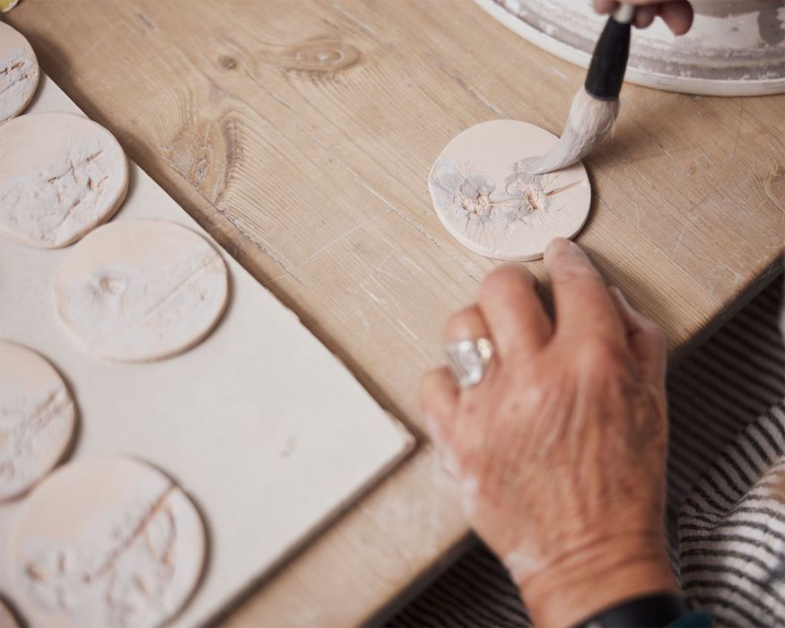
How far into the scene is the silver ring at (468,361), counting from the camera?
About 0.462 m.
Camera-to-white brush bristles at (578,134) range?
About 0.503 m.
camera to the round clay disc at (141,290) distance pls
About 0.489 m.
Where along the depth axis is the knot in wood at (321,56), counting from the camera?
About 0.568 m.
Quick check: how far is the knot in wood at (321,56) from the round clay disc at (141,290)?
About 0.164 m.
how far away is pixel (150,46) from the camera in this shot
About 0.568 m.
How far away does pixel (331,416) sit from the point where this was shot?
About 0.474 m.
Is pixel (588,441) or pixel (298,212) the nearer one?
Pixel (588,441).
